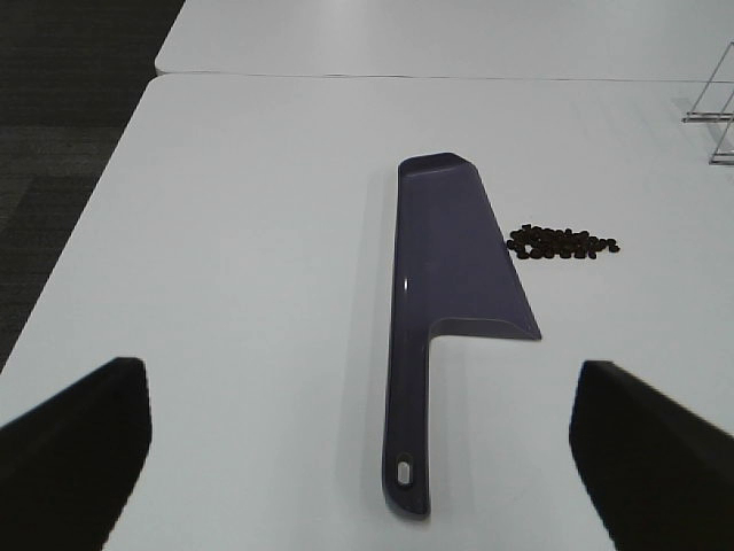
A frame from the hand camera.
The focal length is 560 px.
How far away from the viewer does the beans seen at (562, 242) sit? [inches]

20 inches, roughly.

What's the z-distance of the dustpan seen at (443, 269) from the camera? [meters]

I'd estimate 0.47 meters.

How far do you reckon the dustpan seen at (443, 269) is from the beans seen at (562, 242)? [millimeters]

It's about 116 millimeters.

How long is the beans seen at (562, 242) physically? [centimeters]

About 10 centimeters, I think.

